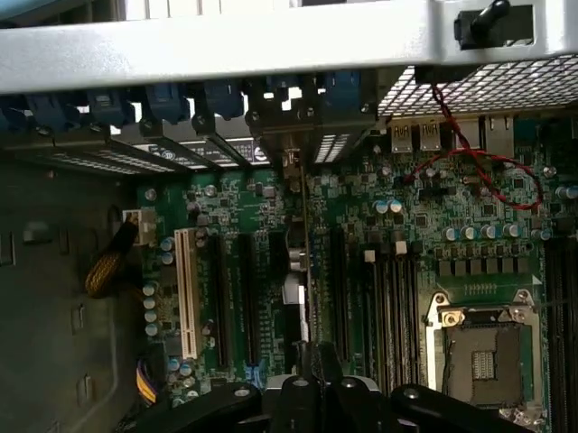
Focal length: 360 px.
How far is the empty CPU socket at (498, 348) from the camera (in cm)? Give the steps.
Physical size ~ 7.7 cm
Edge pixels: (426, 352), (540, 347)
Size in the image = sqrt((540 - 426)**2 + (352 - 347)**2) = 114 px
Distance from the camera = focal length * physical size / size in the image = 360 * 7.7 / 114 = 24.3 cm
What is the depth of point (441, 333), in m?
0.24
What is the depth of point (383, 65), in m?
0.09
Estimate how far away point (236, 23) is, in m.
0.09
